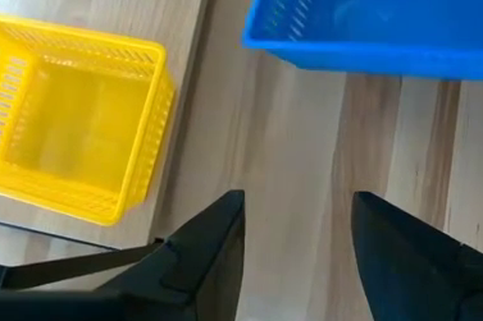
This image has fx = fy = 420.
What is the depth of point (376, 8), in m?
0.34
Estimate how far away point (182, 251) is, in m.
0.07
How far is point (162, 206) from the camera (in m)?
0.34
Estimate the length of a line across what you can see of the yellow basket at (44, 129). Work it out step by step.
Actual size ~ 11.6 cm
Edges: (23, 200), (74, 28)
Size in the image = sqrt((74 - 23)**2 + (200 - 28)**2) = 179 px
